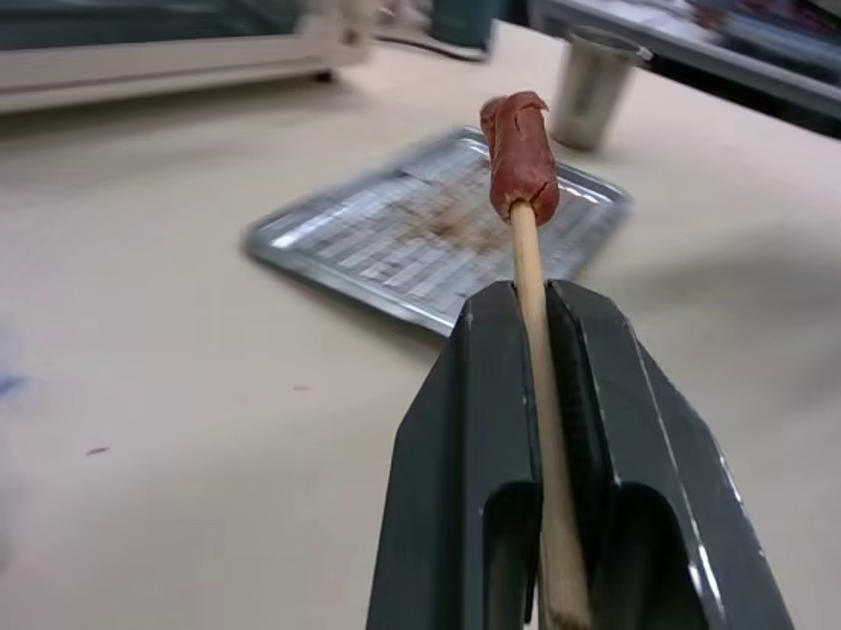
Determine the physical width of the steel cup. [inches] A rough figure will do. Say it as you would aloud.
two inches
I need the length of the steel cup. [inches] A rough figure will do. Say it as you would aloud.
four inches
When you look at this photo, can you tell me which of the two, the steel cup or the tray, is positioned farther away from the camera that took it?
the steel cup
the depth at the sausage, in inches? A rough figure will do. Say it as you would aloud.
six inches
